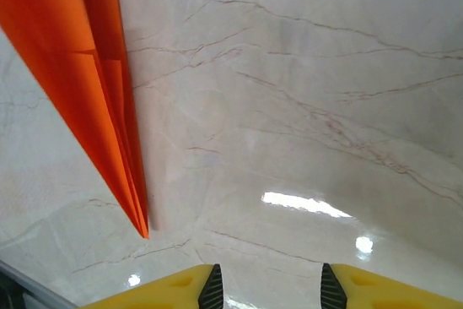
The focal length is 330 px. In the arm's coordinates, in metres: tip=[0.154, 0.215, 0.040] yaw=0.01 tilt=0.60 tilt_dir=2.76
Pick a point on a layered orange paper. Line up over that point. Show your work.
Layered orange paper: pixel (81, 46)
Spot straight below the gripper: (319, 233)
Offset right in the picture ~ -0.108 m
Offset up in the picture ~ 0.070 m
Picture right, in the arm's axes = (cos(yaw), sin(yaw)) = (cos(0.01), sin(0.01)) = (1.000, 0.010)
Picture up, in the arm's axes = (-sin(yaw), cos(yaw)) = (-0.010, 1.000)
Move = offset right * picture right + offset up * picture up = -0.108 * (1.000, 0.010) + 0.070 * (-0.010, 1.000) = (-0.109, 0.069) m
New position = tip + move = (0.154, 0.215) + (-0.109, 0.069) = (0.045, 0.284) m
Length of the move = sqrt((-0.109)**2 + 0.069**2) = 0.129 m
Lined up already (within 0.02 m)? 0.129 >= 0.02, so no
